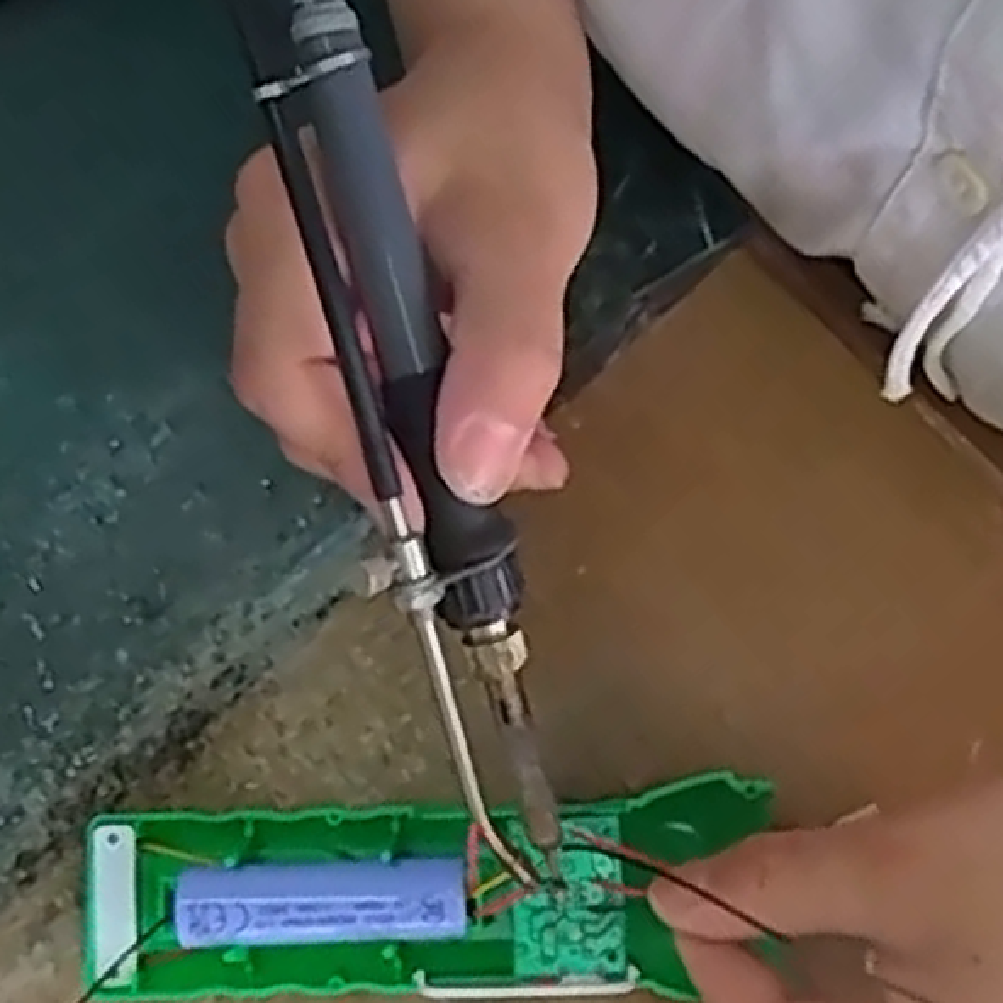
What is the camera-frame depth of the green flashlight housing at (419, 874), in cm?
29.3
